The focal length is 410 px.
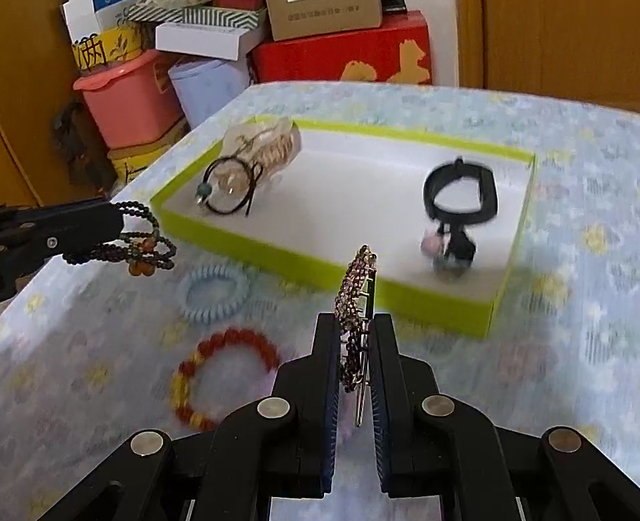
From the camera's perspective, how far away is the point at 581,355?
189 millimetres

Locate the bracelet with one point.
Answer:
(132, 246)

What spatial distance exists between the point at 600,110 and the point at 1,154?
1046 mm

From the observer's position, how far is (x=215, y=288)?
11.17 inches

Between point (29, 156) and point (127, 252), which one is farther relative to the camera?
point (29, 156)

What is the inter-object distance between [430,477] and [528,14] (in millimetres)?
1063

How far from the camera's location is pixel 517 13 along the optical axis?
0.774 m

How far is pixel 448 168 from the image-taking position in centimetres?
29.9

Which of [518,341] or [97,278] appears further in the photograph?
[97,278]

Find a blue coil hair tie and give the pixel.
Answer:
(215,293)

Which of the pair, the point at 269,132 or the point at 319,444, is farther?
the point at 269,132

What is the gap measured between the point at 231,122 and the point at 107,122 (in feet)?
1.944

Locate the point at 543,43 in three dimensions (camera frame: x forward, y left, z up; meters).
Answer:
(0.813, -0.559, 0.539)

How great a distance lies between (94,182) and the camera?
0.911 meters

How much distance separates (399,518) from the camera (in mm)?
157

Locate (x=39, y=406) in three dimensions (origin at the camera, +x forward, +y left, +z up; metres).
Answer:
(0.231, 0.202, -0.109)

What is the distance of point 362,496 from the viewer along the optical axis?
0.554ft

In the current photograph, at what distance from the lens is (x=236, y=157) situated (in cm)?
33.2

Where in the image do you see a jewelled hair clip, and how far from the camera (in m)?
(356, 290), 0.144 m

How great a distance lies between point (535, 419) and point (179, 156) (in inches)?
17.00
